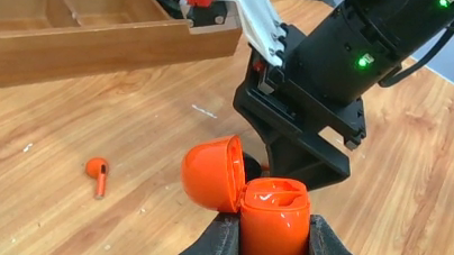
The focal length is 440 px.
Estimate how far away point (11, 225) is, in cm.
28.1
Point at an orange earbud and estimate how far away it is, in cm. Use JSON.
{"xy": [96, 167], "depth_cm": 32.3}
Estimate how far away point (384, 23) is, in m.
0.257
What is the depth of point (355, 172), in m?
0.442
